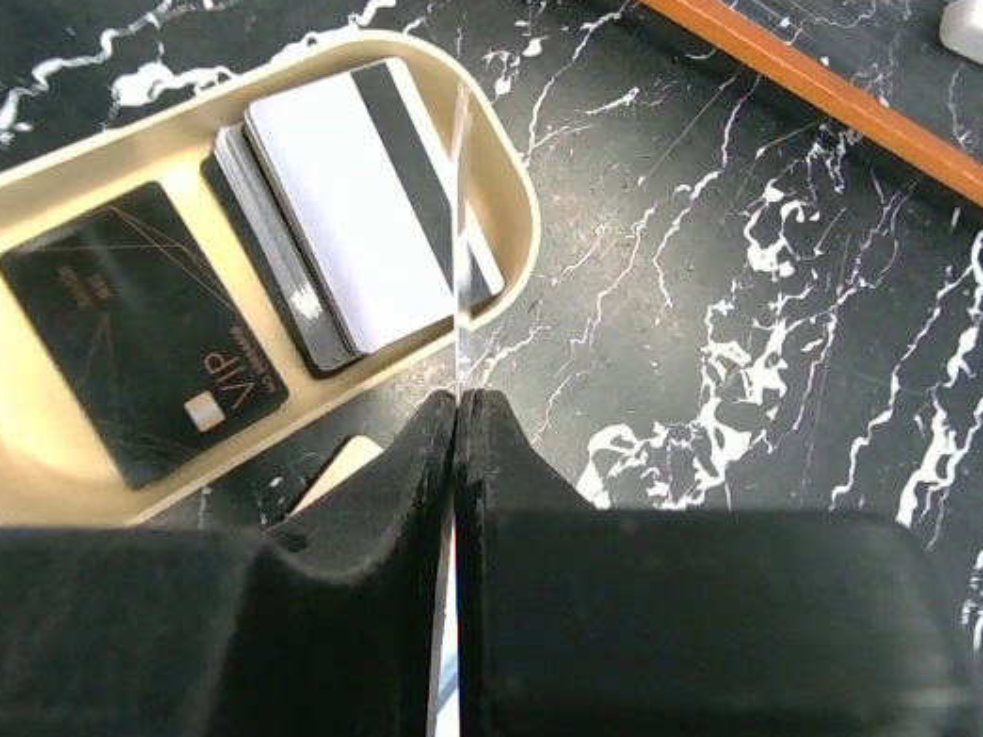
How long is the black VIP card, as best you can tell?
~8.3 cm.
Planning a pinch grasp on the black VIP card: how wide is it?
~5.5 cm.
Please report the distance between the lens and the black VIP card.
~23.7 cm.
